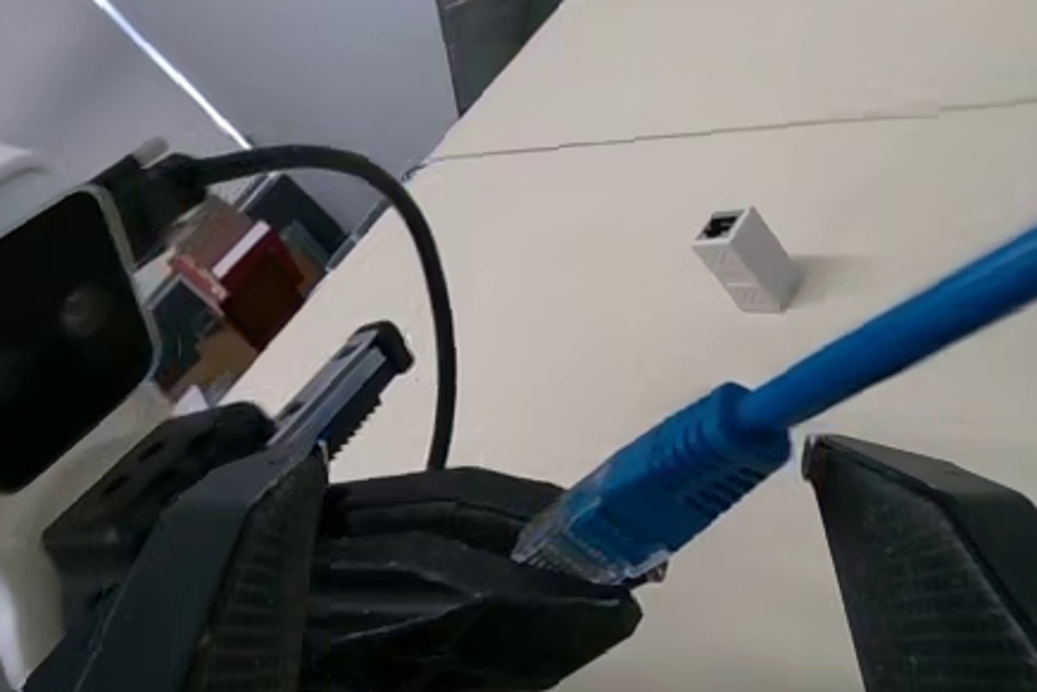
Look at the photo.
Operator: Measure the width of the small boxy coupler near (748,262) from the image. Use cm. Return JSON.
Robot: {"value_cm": 2.3}
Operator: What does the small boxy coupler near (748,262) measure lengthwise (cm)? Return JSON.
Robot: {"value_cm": 4.1}
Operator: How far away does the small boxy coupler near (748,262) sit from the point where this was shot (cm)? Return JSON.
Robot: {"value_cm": 30.4}
